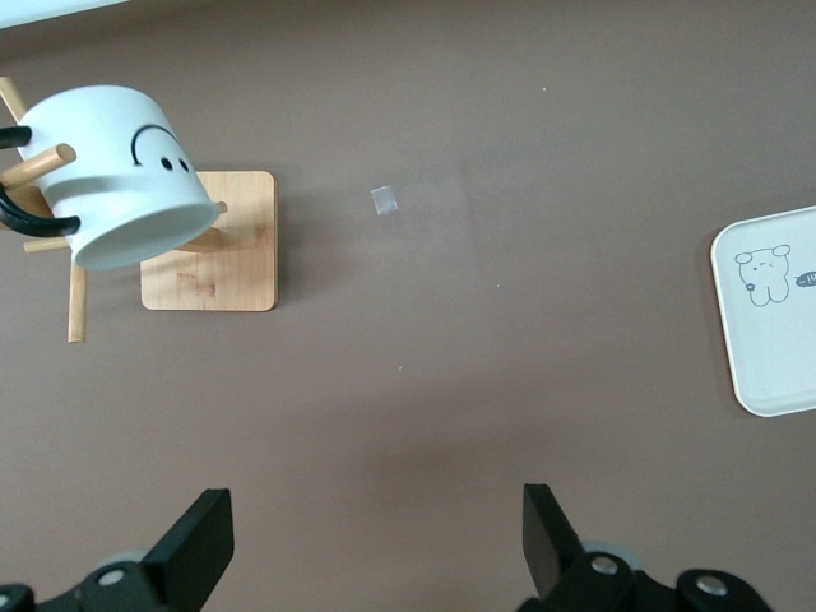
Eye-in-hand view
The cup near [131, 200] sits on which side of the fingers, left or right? Measured against the claw, the cup near [131, 200] lies left.
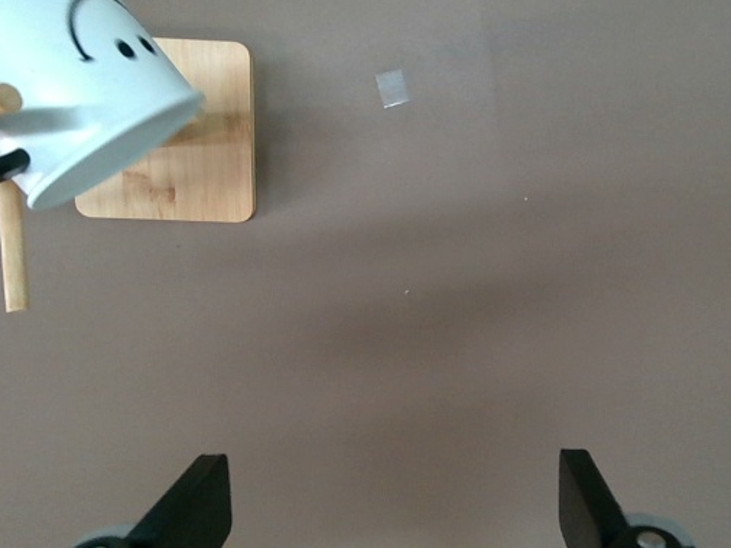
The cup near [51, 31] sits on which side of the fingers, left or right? Measured against the claw, the cup near [51, 31] lies left.
